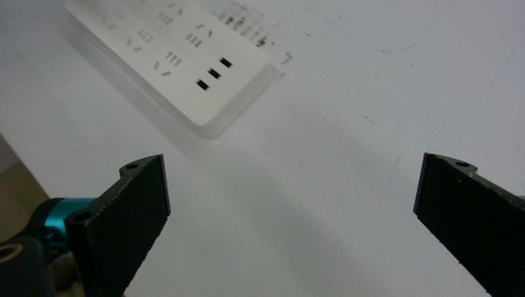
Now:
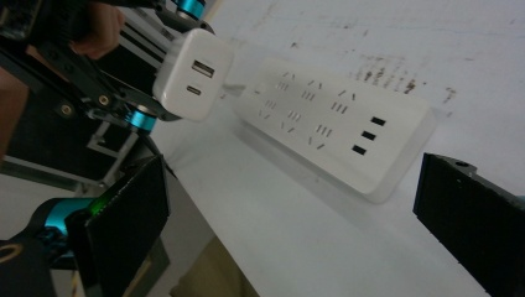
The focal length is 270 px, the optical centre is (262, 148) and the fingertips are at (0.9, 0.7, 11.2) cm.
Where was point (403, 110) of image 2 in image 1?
[248, 59]
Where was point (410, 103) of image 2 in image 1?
[255, 55]
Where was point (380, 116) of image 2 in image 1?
[229, 59]
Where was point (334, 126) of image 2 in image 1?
[185, 57]
